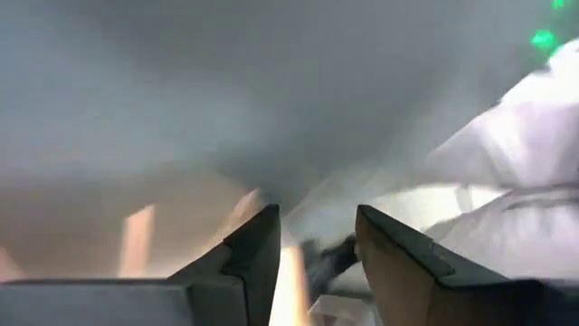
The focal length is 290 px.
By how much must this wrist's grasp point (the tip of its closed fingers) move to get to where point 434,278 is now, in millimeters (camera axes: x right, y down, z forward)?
(18, 3, -51)

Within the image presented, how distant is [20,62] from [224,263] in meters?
0.157

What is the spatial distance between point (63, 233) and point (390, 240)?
14.6cm

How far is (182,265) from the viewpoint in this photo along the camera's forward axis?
6.31 inches

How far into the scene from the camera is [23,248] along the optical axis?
0.128m

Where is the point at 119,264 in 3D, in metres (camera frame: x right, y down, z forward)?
(-0.086, 0.050, 0.145)

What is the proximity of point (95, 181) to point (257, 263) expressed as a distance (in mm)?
122

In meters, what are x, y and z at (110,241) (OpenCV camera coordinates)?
(-0.090, 0.038, 0.145)

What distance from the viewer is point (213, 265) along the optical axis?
0.203 ft

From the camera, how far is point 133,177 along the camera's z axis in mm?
157

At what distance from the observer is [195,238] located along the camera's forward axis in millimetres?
168

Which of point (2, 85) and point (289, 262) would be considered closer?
point (2, 85)

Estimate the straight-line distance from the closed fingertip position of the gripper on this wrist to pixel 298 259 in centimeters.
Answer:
10.1

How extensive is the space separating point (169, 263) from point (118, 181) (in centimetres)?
5.1

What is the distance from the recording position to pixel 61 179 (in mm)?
139

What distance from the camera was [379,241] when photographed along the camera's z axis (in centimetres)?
8.3

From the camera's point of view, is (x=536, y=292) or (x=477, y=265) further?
(x=477, y=265)

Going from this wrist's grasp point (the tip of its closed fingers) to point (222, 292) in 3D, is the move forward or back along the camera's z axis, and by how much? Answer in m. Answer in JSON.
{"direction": "back", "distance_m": 0.064}

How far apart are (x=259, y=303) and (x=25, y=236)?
0.407 feet

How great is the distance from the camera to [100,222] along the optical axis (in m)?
0.144

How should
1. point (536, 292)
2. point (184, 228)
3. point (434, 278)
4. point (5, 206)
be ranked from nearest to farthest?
point (536, 292), point (434, 278), point (5, 206), point (184, 228)

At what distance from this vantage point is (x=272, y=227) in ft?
0.281

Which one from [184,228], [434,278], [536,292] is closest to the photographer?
[536,292]

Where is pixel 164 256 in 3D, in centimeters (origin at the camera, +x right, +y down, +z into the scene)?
(-6.9, 4.9, 15.6)

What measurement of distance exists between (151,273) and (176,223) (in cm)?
2.8

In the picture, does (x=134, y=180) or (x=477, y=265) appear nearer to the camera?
(x=477, y=265)

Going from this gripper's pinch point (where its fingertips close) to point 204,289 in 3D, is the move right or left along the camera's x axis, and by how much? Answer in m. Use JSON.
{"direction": "left", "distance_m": 0.022}
